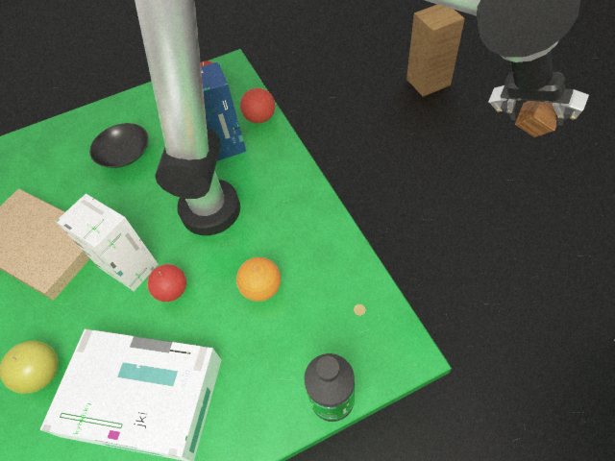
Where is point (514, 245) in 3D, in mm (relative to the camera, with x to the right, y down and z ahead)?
(735, 53, 1698)

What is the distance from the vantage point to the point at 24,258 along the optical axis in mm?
902

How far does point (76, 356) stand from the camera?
75.5cm

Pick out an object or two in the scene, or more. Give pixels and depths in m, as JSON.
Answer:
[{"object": "cube", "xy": [536, 118], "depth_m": 0.652}, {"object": "box", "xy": [221, 111], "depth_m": 0.937}]

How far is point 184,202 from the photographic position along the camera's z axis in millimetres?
939

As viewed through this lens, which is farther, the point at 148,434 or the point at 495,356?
the point at 495,356

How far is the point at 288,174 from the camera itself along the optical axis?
3.287 ft

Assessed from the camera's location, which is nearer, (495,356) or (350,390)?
(350,390)

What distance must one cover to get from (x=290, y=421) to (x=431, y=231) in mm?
1165

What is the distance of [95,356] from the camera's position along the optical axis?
75.3 cm

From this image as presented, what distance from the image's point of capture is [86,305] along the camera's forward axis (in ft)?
2.861

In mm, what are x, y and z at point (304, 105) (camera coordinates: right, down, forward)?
(-15, -570, 2174)

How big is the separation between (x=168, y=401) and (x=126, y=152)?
597mm

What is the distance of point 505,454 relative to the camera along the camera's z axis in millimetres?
1342

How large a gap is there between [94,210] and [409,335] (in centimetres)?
55.8

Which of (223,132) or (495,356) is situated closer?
(223,132)

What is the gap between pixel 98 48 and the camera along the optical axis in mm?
2537

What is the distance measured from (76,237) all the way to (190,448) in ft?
1.249
